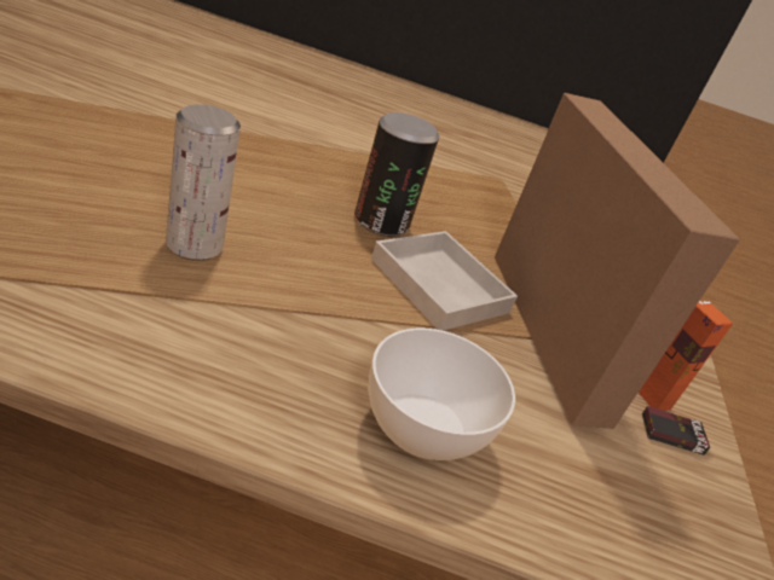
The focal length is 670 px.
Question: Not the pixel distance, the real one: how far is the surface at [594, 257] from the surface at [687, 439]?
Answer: 0.180 m.

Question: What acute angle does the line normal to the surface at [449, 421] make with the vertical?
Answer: 0°.

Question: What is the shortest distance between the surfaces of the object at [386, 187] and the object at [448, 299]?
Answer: 0.028 m.

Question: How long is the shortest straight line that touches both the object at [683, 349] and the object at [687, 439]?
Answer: 0.008 m.

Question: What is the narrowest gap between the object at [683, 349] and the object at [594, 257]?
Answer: 0.051 m.

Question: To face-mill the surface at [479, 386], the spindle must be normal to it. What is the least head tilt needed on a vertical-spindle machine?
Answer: 71°.

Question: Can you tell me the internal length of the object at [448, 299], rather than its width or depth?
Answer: 0.114 m.

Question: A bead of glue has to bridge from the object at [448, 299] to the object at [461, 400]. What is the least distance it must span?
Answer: 0.075 m.

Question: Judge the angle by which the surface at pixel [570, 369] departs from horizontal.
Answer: 90°.

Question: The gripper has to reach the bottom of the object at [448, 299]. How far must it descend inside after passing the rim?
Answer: 0.019 m.

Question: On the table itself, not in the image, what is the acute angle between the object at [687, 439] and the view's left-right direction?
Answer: 9°.

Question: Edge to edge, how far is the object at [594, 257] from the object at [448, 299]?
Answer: 0.012 m.

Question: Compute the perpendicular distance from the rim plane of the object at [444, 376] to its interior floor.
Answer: 0.052 m.

